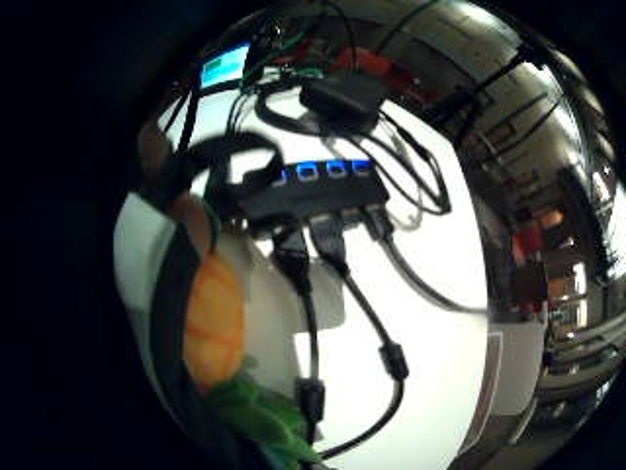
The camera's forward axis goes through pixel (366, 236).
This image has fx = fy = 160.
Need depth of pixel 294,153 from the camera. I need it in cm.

About 12.9 cm from the camera.

